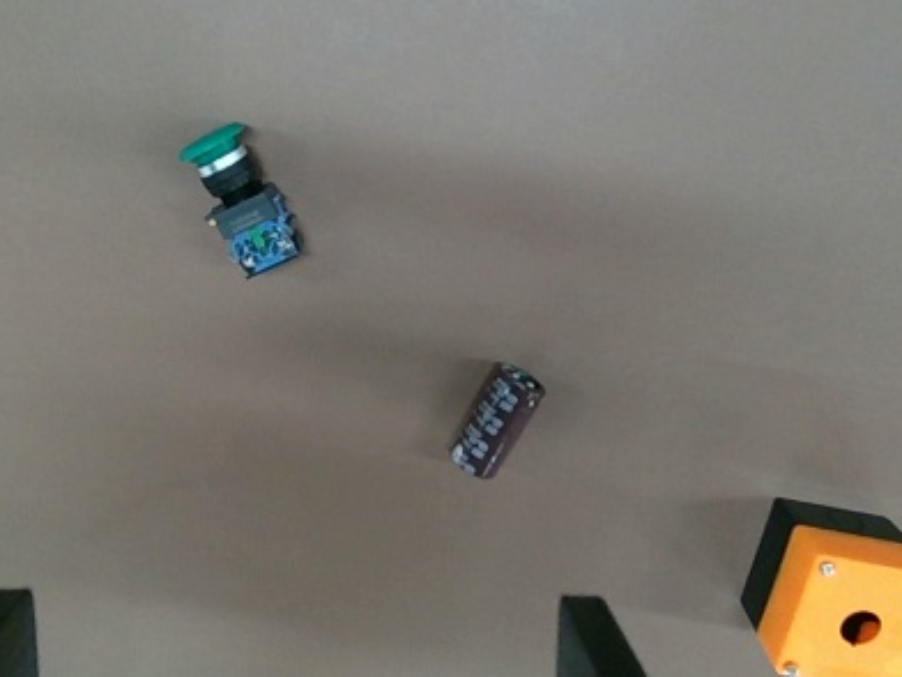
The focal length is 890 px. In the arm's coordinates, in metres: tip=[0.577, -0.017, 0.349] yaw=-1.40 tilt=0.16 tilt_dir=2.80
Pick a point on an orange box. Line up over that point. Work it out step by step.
Orange box: pixel (847, 595)
Spot straight below the gripper: (387, 243)
Offset right in the picture ≈ 0.248 m
Offset up in the picture ≈ -0.179 m
Picture right, in the arm's axes = (cos(yaw), sin(yaw)) = (cos(-1.40), sin(-1.40)) = (0.170, -0.985)
Picture up, in the arm's axes = (-sin(yaw), cos(yaw)) = (0.985, 0.170)
Move = offset right × picture right + offset up × picture up = 0.248 × (0.170, -0.985) + (-0.179) × (0.985, 0.170) = (-0.134, -0.275) m
Goal = tip + move = (0.577, -0.017) + (-0.134, -0.275) = (0.443, -0.292) m
Distance to move = √((-0.134)² + (-0.275)²) = 0.306 m
Lined up to begin with (within 0.02 m)? 0.306 ≥ 0.02, so no
